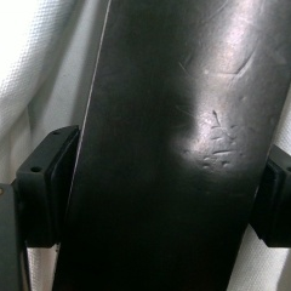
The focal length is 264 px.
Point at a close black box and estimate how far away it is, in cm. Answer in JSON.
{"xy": [170, 152], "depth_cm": 6.5}
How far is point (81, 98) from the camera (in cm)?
12.6
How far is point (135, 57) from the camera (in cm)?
6.2
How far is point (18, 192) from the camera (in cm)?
7.0
